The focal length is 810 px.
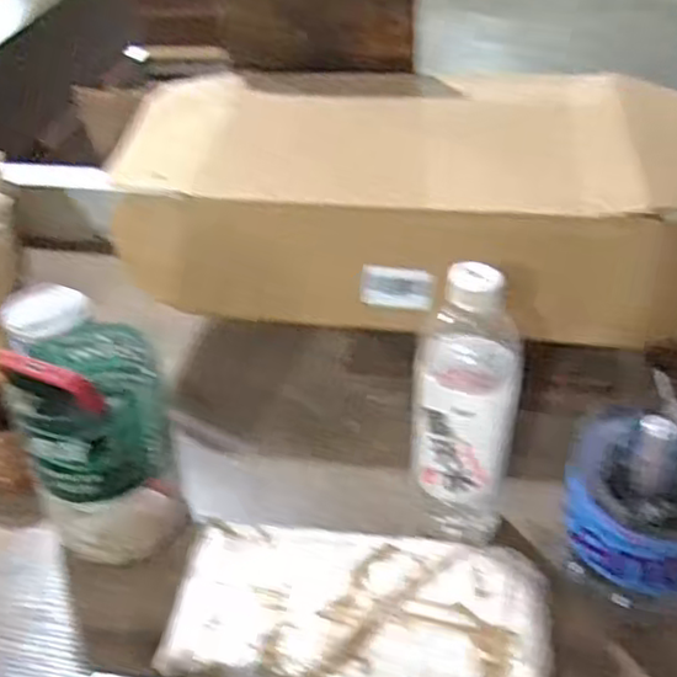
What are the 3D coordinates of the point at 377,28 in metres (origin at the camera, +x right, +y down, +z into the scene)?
(0.040, -0.323, 0.835)

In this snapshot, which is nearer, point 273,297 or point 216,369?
point 273,297

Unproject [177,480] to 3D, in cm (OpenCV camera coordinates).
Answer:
(-12.7, 11.2, 63.8)

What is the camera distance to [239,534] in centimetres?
56.0

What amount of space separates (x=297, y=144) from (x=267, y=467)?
0.283m

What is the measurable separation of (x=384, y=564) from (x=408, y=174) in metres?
0.318

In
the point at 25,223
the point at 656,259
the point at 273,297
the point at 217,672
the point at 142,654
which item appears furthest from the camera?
the point at 25,223

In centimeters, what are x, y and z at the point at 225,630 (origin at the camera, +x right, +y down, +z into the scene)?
(-6.9, 17.9, 50.1)

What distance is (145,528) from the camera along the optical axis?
600mm

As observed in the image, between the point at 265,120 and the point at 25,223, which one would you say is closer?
the point at 265,120

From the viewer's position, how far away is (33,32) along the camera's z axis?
2.558 meters

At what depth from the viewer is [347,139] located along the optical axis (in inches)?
28.24

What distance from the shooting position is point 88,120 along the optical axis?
3.137 feet

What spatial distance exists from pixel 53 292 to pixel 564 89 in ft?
1.704

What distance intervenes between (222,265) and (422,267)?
0.546ft

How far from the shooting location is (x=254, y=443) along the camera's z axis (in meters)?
0.682

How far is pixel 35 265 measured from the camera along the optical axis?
954 mm

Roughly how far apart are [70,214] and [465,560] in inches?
26.05

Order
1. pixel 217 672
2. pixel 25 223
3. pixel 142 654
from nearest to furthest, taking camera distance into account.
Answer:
pixel 217 672 → pixel 142 654 → pixel 25 223

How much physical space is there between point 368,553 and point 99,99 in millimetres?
675

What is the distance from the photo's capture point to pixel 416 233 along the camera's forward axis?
0.625 m

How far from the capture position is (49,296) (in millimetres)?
656

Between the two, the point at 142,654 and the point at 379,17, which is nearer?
the point at 142,654
